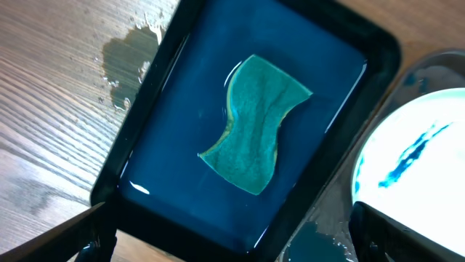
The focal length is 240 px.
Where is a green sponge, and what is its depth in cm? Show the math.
Position in the image: (265, 93)
Endpoints: (226, 180), (279, 69)
Size in pixels = sqrt((279 - 226)^2 + (180 - 69)^2) = 123 px
Actual size: about 11.2 cm
Distance = focal length * actual size / size in pixels = 240 * 11.2 / 123 = 21.9 cm
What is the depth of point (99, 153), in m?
0.251
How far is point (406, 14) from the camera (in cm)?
22.7
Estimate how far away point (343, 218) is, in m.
0.261
